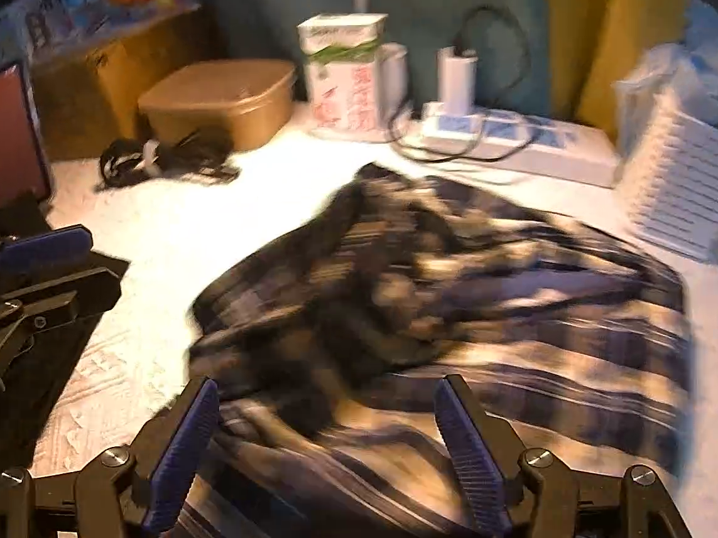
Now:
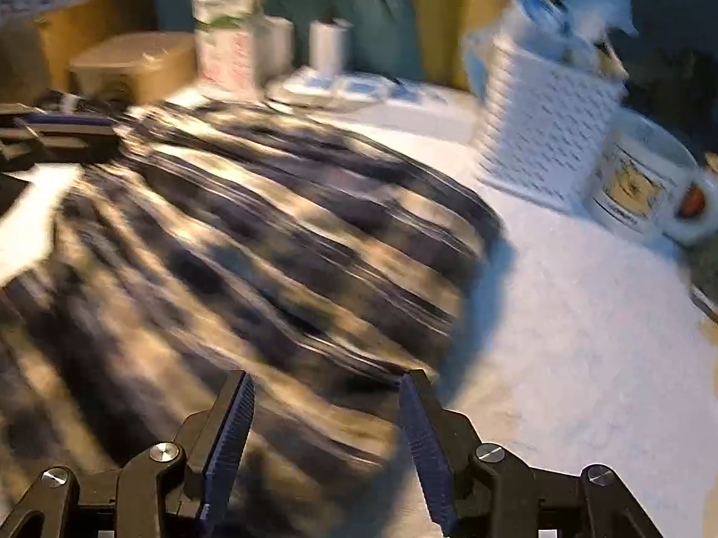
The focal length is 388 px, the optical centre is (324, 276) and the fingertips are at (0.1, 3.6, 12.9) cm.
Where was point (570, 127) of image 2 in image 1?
[714, 185]
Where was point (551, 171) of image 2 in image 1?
[694, 224]
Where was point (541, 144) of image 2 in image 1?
[689, 200]
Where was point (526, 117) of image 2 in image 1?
[679, 176]
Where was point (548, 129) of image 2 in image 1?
[696, 186]
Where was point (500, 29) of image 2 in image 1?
[663, 89]
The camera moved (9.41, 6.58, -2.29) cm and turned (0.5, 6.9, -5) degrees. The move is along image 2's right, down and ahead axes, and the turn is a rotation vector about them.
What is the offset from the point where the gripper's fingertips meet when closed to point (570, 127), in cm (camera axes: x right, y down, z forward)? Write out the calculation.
Same point in image 1: (714, 185)
Lens distortion: too large to triangulate
Depth by eye ≈ 22.0 cm
Right of the camera ≈ 17.5 cm
Down from the camera ≈ -10.6 cm
From the fingertips = (right, down, depth) − fingertips = (17.5, -10.6, 22.0) − (0.1, 3.6, 12.9) = (17.4, -14.2, 9.1) cm
Would closing now pinch that exact spot? no
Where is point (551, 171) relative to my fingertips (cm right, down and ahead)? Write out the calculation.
Same point in image 1: (694, 224)
Lens distortion: too large to triangulate
Depth by eye ≈ 25.1 cm
Right of the camera ≈ 17.3 cm
Down from the camera ≈ -8.1 cm
From the fingertips = (right, down, depth) − fingertips = (17.3, -8.1, 25.1) − (0.1, 3.6, 12.9) = (17.2, -11.7, 12.2) cm
Would closing now pinch that exact spot? no
